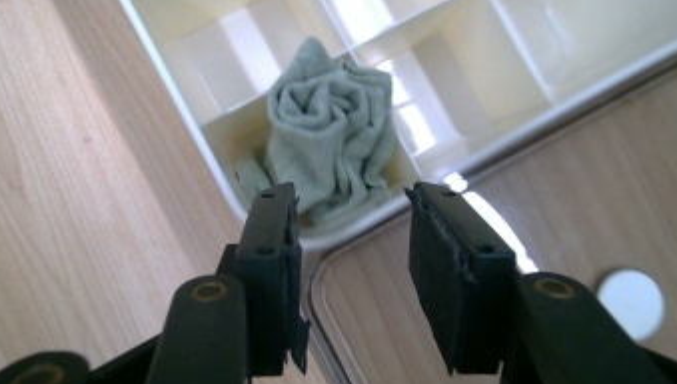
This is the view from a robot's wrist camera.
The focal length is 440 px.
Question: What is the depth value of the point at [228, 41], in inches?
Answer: around 8 inches

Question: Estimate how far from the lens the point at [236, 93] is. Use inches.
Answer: around 8 inches

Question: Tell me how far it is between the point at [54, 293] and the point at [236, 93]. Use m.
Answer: around 0.13 meters

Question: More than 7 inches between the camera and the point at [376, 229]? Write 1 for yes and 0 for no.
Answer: 1

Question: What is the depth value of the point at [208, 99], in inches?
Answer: around 8 inches

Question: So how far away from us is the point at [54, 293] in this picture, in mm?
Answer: around 197 millimeters

